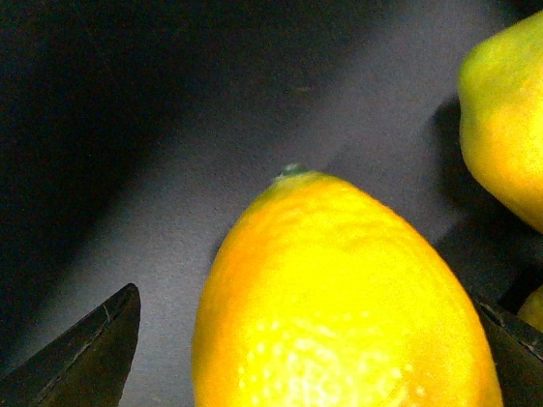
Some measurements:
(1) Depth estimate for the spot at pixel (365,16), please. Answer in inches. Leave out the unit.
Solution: 4.7
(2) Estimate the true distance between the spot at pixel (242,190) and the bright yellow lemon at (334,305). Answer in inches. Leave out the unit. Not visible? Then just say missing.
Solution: 2.7
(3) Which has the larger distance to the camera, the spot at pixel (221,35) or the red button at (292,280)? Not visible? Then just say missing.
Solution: missing
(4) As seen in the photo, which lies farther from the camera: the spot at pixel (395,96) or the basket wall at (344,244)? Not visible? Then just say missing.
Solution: missing
